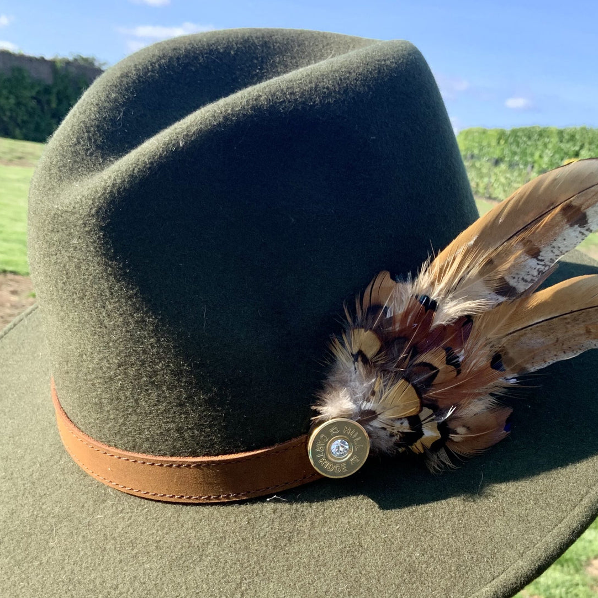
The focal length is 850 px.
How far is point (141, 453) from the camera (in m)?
0.32
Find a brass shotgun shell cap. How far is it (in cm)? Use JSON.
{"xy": [338, 447], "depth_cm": 29.9}
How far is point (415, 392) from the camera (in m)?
0.30
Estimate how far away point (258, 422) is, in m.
0.31
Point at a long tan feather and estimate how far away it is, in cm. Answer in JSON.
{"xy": [528, 234], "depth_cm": 30.3}
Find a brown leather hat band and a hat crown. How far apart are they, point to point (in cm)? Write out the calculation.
Brown leather hat band: pixel (188, 469), depth ≈ 31.3 cm
Hat crown: pixel (229, 227), depth ≈ 28.9 cm
Gap across the image ≈ 8.8 cm
Depth gap = 31.3 − 28.9 = 2.4 cm
Total distance = √(gap across the image² + depth gap²) = √(8.8² + 2.4²) = 9.1 cm
